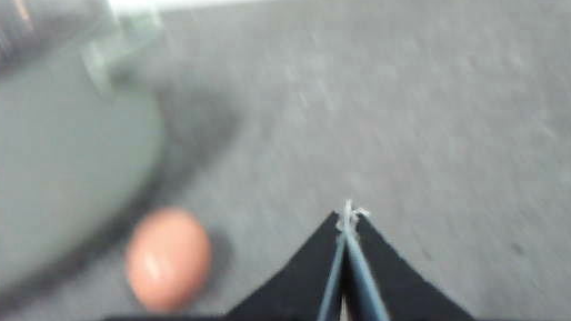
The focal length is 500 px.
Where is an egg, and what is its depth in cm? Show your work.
Pixel: (168, 259)
Edges: (126, 260), (211, 260)
Span in pixels = 211 − 126 = 85 px
Physical span ≈ 4.7 cm
Distance = focal length × physical span / span in pixels = 500 × 4.7 / 85 = 27.6 cm
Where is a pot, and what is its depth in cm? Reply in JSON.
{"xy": [53, 139], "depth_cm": 28.6}
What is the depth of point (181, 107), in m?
0.497
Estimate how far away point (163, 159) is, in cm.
42.2
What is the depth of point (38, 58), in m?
0.284
